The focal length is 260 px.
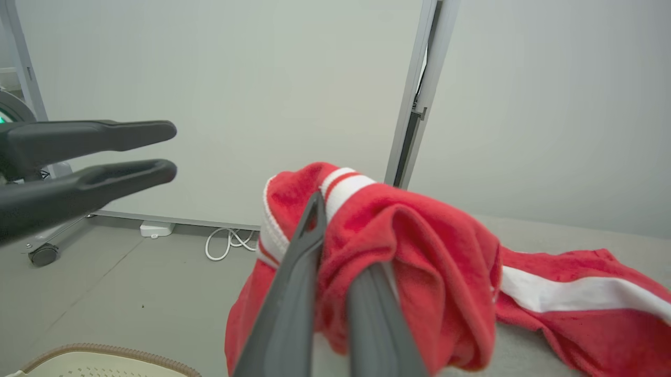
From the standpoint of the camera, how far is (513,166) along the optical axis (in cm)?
72.1

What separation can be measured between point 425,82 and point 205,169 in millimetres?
643

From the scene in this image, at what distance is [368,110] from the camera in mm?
660

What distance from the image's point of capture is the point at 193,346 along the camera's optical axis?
0.55 meters

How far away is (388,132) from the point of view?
0.69 metres

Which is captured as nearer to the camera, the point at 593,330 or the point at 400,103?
the point at 593,330

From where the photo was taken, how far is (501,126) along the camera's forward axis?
67.0 cm

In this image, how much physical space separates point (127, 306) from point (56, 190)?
68.2cm

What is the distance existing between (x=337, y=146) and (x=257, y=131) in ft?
0.71

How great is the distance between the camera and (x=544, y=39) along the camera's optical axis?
22.44 inches

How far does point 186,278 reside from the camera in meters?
0.71

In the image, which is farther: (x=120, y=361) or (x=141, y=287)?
(x=141, y=287)

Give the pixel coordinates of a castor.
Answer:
(44, 253)

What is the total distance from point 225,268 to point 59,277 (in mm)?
431

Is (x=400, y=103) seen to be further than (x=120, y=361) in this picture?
Yes

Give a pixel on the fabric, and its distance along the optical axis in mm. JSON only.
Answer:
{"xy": [430, 251], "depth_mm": 78}

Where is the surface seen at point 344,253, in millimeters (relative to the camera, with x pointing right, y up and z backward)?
(3, -18, -71)

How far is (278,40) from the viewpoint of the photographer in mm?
587

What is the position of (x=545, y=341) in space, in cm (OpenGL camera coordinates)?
(21.2, -15.4, -24.3)
